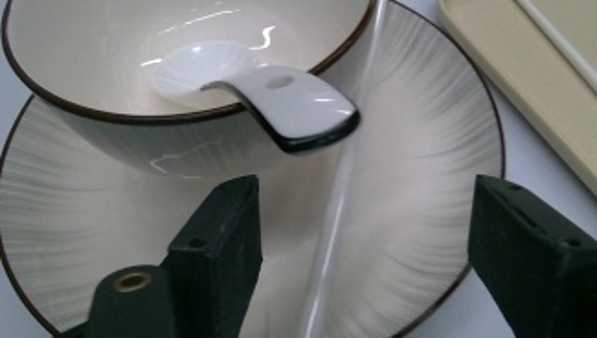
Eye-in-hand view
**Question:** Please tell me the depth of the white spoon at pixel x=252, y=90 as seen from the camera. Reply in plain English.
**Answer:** Along the camera's viewing axis, the white spoon at pixel x=252, y=90 is 8.6 cm out.

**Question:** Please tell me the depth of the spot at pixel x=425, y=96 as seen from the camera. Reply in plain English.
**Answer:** Along the camera's viewing axis, the spot at pixel x=425, y=96 is 17.3 cm out.

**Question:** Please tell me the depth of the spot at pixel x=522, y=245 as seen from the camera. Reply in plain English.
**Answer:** Along the camera's viewing axis, the spot at pixel x=522, y=245 is 7.4 cm out.

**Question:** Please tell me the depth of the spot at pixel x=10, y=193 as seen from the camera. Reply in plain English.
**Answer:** Along the camera's viewing axis, the spot at pixel x=10, y=193 is 14.6 cm out.

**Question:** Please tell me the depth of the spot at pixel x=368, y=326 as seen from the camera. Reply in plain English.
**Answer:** Along the camera's viewing axis, the spot at pixel x=368, y=326 is 11.7 cm out.

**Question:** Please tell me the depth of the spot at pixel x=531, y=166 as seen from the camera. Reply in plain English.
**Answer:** Along the camera's viewing axis, the spot at pixel x=531, y=166 is 16.4 cm out.

